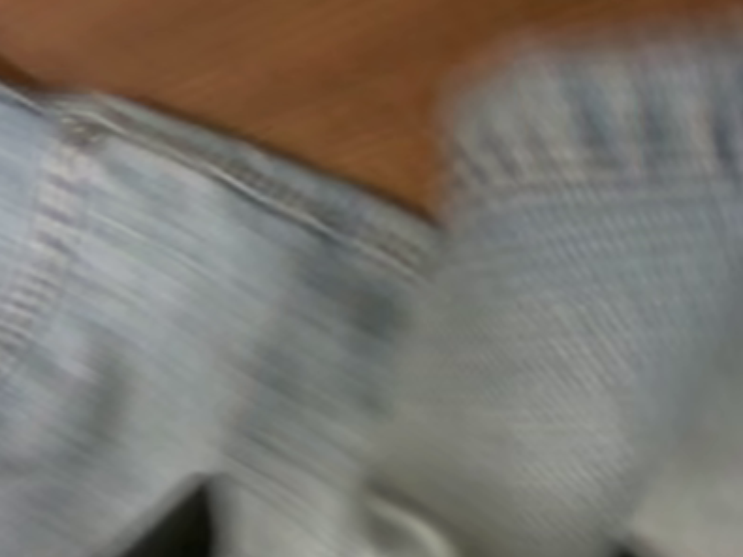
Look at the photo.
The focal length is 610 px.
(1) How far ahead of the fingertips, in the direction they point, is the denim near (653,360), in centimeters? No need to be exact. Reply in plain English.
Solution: 4 cm along the approach axis.
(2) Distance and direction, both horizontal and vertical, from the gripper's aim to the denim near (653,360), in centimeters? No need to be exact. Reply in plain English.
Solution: About 6 cm to the right and 0 cm up.
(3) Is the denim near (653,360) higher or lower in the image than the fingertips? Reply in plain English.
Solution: The denim near (653,360) is higher in the image.
